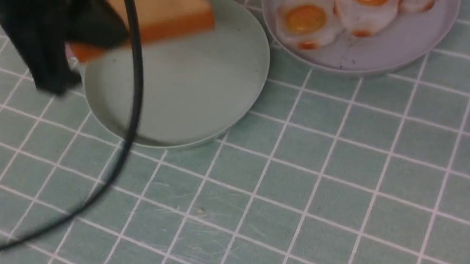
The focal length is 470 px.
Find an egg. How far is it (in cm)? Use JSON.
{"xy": [308, 22], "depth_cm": 47.5}
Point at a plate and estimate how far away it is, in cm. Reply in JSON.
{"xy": [205, 68], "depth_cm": 48.5}
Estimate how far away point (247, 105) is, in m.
0.453
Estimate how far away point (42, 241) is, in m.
0.447
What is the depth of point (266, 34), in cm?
49.4
